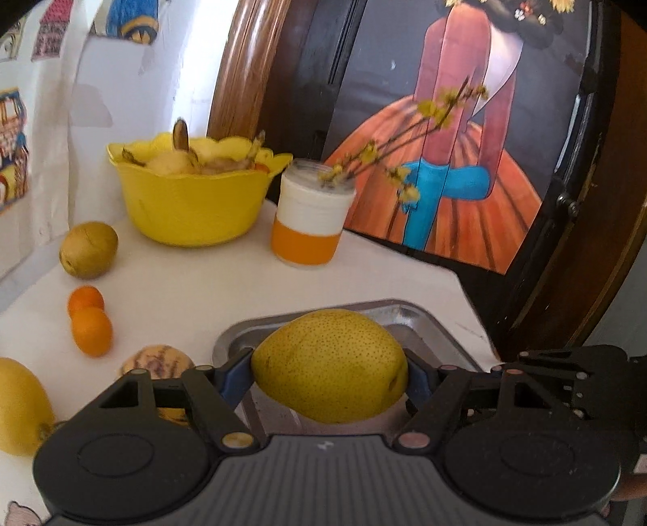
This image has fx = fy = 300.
Of the orange-white cup and the yellow round fruit at pixel (333, 366), the smaller one in real life is the yellow round fruit.
Carrying the yellow round fruit at pixel (333, 366) to the small fruit at pixel (91, 324) means a horizontal move to the left in the frame.
Vertical direction in the photo, the orange-white cup to the small fruit at pixel (91, 324): down.
If the yellow bowl at pixel (180, 211) were picked up and set down at the yellow round fruit at pixel (333, 366), it would have traveled across the image to the right.
